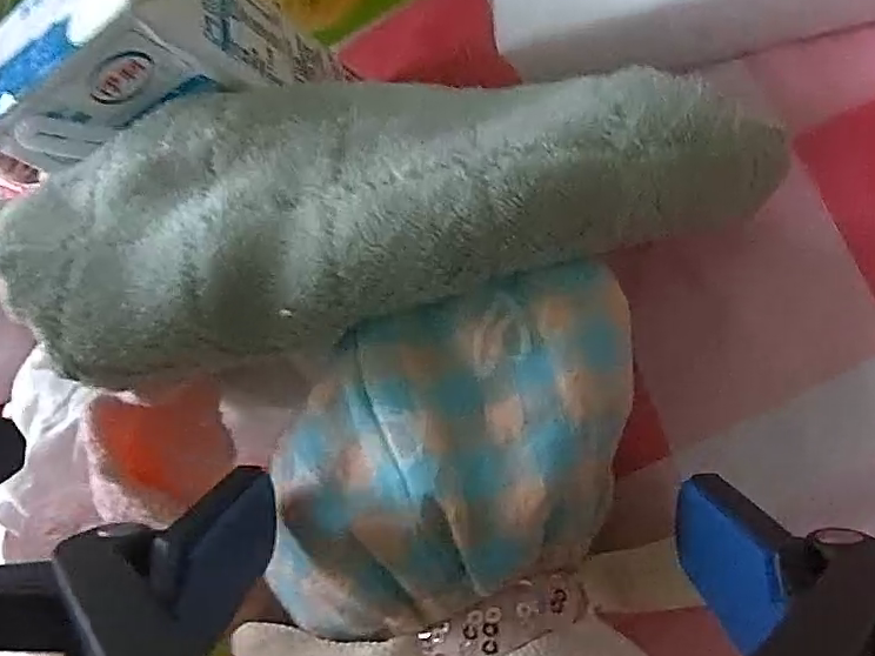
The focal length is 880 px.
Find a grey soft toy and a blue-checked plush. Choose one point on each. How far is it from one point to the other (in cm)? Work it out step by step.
Grey soft toy: at (238, 228), depth: about 16.7 cm
Blue-checked plush: at (447, 462), depth: about 15.3 cm
Offset across the image: about 5.9 cm
Depth offset = 16.7 - 15.3 = 1.4 cm
Straight-line distance = sqrt(offset across the image^2 + depth offset^2) = sqrt(5.9^2 + 1.4^2) = 6.1 cm
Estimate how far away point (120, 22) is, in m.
0.179
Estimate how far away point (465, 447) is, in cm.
15.6
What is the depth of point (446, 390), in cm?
16.3
